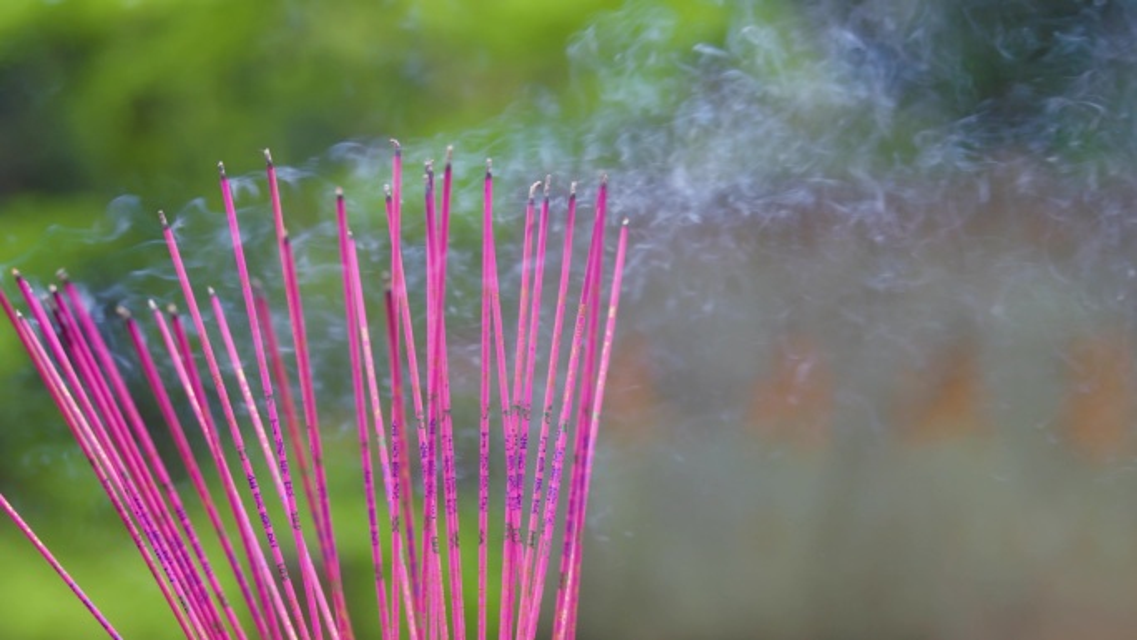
[request] From where this photo was taken, how far away is the magenta stick near (308, 393)? Round it. Use a full sentence.
[reply] Along the camera's viewing axis, the magenta stick near (308, 393) is 71 cm out.
